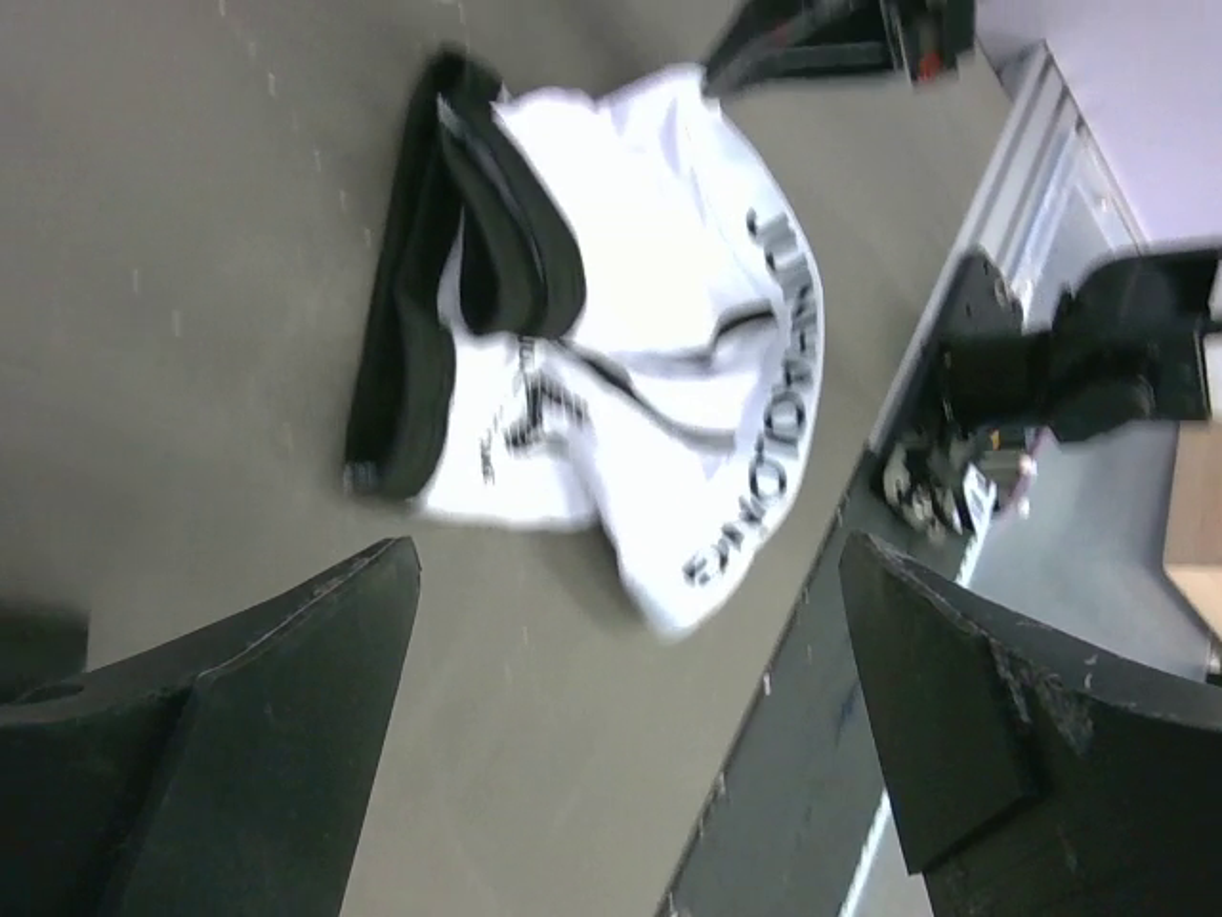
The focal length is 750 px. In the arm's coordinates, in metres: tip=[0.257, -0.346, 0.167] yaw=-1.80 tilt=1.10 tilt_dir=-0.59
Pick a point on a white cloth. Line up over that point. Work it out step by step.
White cloth: at (690, 467)
Spot straight below the gripper: (399, 551)
Error right in the image ≈ 0.119 m
Error up in the image ≈ 0.036 m
Image right, in the arm's axes = (cos(yaw), sin(yaw)) = (cos(-1.80), sin(-1.80)) = (-0.227, -0.974)
Image up, in the arm's axes = (-sin(yaw), cos(yaw)) = (0.974, -0.227)
Move = error right × image right + error up × image up = 0.119 × (-0.227, -0.974) + 0.036 × (0.974, -0.227) = (0.008, -0.124) m
New position = tip + move = (0.257, -0.346) + (0.008, -0.124) = (0.265, -0.470) m
Length of the move = √(0.008² + (-0.124)²) = 0.124 m
Lined up to begin with (within 0.02 m)? 0.124 ≥ 0.02, so no
